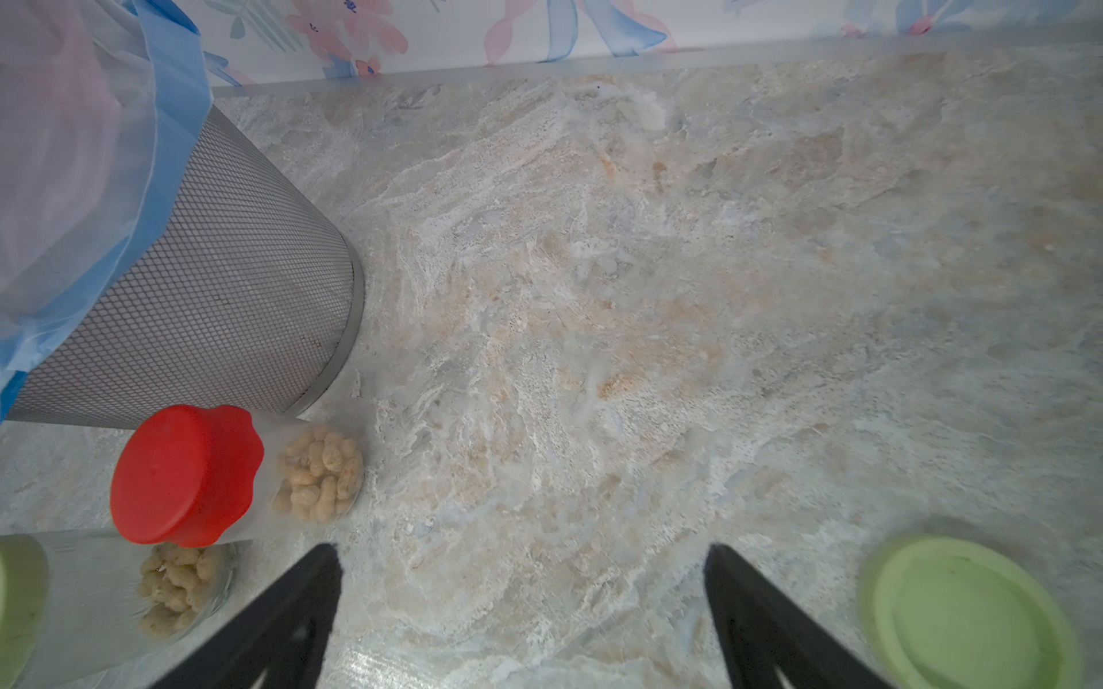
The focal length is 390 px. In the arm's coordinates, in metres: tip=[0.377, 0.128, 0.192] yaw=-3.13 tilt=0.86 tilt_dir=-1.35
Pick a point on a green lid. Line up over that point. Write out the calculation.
Green lid: at (967, 625)
Where the gripper would land: (592, 528)
Offset right in the picture ≈ 0.190 m
Offset up in the picture ≈ -0.038 m
Picture right, in the arm's axes = (cos(yaw), sin(yaw)) = (cos(-3.13), sin(-3.13)) = (-1.000, -0.012)
Picture up, in the arm's axes = (-sin(yaw), cos(yaw)) = (0.012, -1.000)
Move = offset right × picture right + offset up × picture up = 0.190 × (-1.000, -0.012) + (-0.038) × (0.012, -1.000) = (-0.190, 0.036) m
Target = tip + move = (0.377, 0.128) + (-0.190, 0.036) = (0.187, 0.164) m
Length of the move = √((-0.190)² + 0.036²) = 0.193 m
Lined up before the move (within 0.02 m)? 0.193 ≥ 0.02, so no
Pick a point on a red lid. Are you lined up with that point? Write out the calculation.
Red lid: at (189, 460)
Where the gripper would land: (592, 528)
Offset right in the picture ≈ -0.191 m
Offset up in the picture ≈ 0.032 m
Picture right, in the arm's axes = (cos(yaw), sin(yaw)) = (cos(-3.13), sin(-3.13)) = (-1.000, -0.012)
Picture up, in the arm's axes = (-sin(yaw), cos(yaw)) = (0.012, -1.000)
Move = offset right × picture right + offset up × picture up = -0.191 × (-1.000, -0.012) + 0.032 × (0.012, -1.000) = (0.191, -0.030) m
Target = tip + move = (0.377, 0.128) + (0.191, -0.030) = (0.568, 0.098) m
Length of the move = √(0.191² + (-0.030)²) = 0.193 m
Lined up (within 0.02 m)? 0.193 ≥ 0.02, so no
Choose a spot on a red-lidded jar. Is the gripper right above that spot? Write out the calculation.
Red-lidded jar: at (224, 475)
Where the gripper would land: (592, 528)
Offset right in the picture ≈ -0.178 m
Offset up in the picture ≈ 0.026 m
Picture right, in the arm's axes = (cos(yaw), sin(yaw)) = (cos(-3.13), sin(-3.13)) = (-1.000, -0.012)
Picture up, in the arm's axes = (-sin(yaw), cos(yaw)) = (0.012, -1.000)
Move = offset right × picture right + offset up × picture up = -0.178 × (-1.000, -0.012) + 0.026 × (0.012, -1.000) = (0.178, -0.024) m
Target = tip + move = (0.377, 0.128) + (0.178, -0.024) = (0.555, 0.104) m
Length of the move = √(0.178² + (-0.024)²) = 0.180 m
Lined up (within 0.02 m)? 0.180 ≥ 0.02, so no
